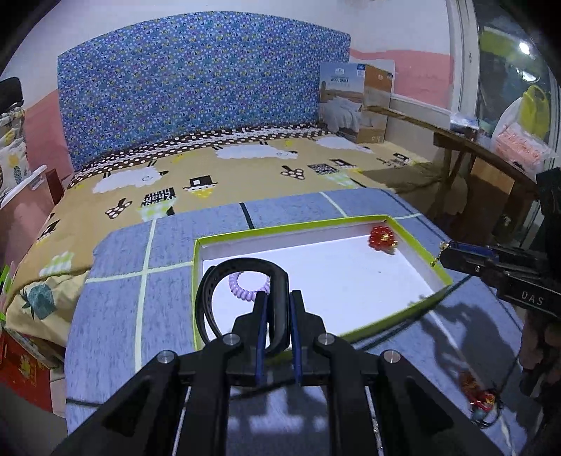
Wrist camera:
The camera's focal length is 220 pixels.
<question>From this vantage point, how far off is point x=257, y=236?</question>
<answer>0.265 metres</answer>
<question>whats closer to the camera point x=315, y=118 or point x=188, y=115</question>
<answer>point x=188, y=115</answer>
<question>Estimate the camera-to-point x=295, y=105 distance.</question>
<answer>1.250 metres</answer>
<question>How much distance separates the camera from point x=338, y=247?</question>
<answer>0.287 metres</answer>
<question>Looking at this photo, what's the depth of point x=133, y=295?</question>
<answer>0.208 metres</answer>
